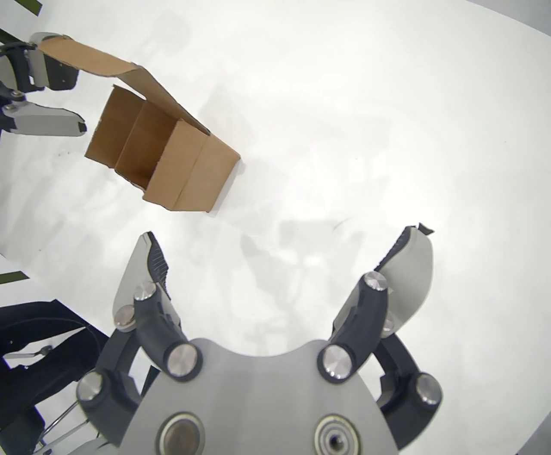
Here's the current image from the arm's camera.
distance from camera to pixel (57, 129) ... 16.0 centimetres.
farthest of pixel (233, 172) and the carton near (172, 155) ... Pixel (233, 172).
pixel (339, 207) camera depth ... 23.9 centimetres.
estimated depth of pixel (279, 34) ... 24.3 centimetres.
